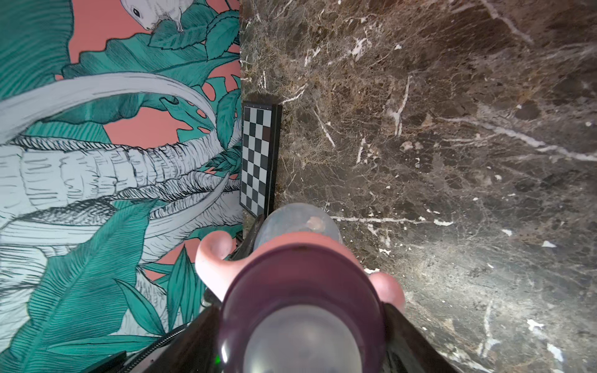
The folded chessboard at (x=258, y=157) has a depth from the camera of 21 in.
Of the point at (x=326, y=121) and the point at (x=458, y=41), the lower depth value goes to the point at (x=458, y=41).
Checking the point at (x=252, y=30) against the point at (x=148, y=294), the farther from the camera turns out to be the point at (x=148, y=294).
